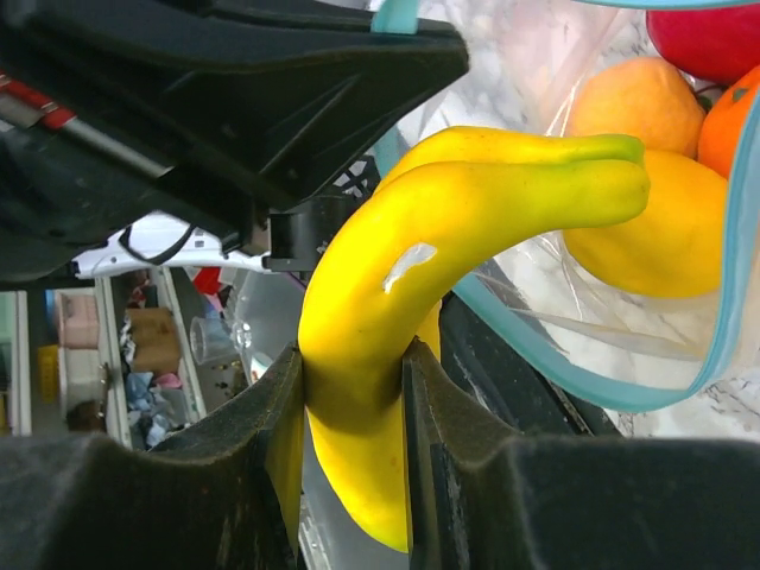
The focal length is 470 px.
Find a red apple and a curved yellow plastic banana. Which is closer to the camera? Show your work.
Red apple: pixel (714, 44), depth ≈ 21.7 cm
Curved yellow plastic banana: pixel (470, 192), depth ≈ 10.4 cm
Compare the depths: 10.4 < 21.7
Closer: curved yellow plastic banana
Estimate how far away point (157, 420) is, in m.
2.085
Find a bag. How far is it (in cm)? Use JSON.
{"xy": [629, 353], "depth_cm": 31.6}
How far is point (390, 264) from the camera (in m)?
0.109
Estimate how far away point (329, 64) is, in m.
0.140
